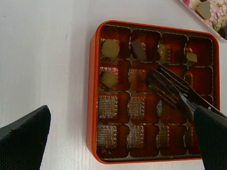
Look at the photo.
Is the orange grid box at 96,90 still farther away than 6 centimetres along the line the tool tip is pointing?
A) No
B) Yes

B)

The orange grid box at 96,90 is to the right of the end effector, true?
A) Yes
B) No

B)

